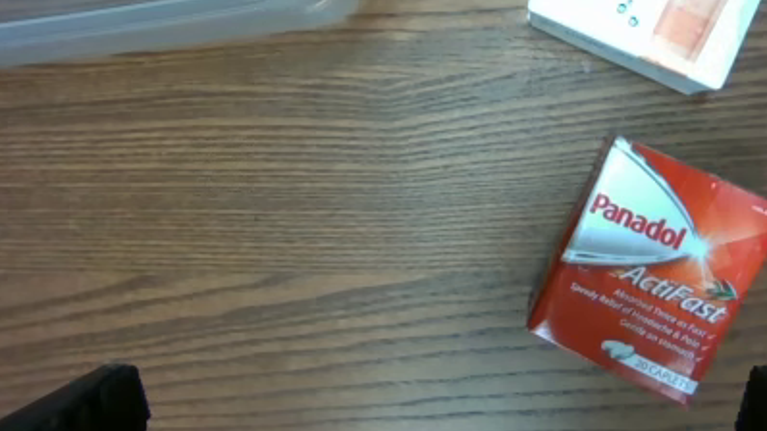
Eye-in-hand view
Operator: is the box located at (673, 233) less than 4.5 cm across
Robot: No
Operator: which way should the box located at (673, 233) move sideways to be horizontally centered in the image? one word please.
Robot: Left
